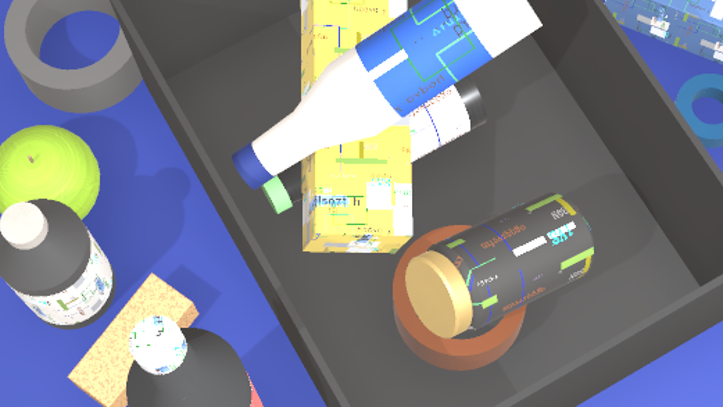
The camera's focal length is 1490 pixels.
depth at the bottle at pixel (x=53, y=263) - 104.5 cm
direct distance point (x=564, y=181)–the bottle at pixel (x=53, y=263) - 40.3 cm
viewer distance to point (x=547, y=327) - 114.0 cm
Euclidean distance point (x=2, y=154) to point (x=639, y=39) - 51.7 cm
dist point (x=382, y=284) to point (x=547, y=327) - 13.1 cm
point (x=79, y=371) depth - 110.9 cm
point (x=382, y=284) z distance from camera - 115.7 cm
estimated depth of point (x=639, y=39) - 122.1 cm
